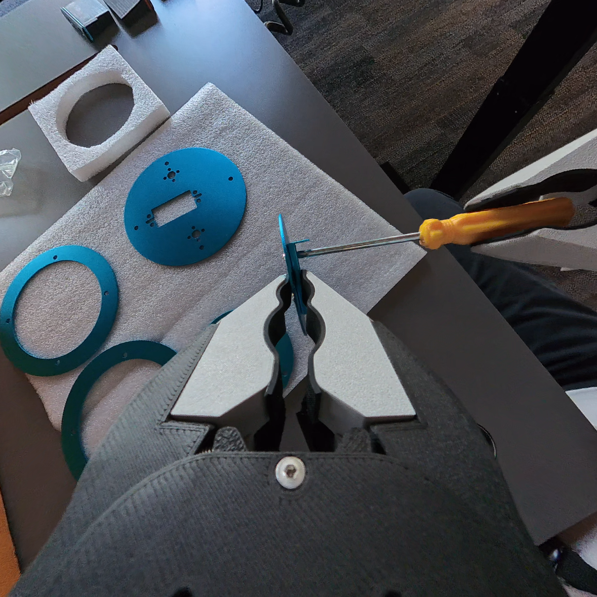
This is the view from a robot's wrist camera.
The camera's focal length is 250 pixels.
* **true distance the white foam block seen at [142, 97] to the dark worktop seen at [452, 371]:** 38.2 cm
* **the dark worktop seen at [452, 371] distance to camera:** 18.2 cm
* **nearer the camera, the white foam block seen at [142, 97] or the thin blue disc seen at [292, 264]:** The thin blue disc
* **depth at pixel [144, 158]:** 25.1 cm
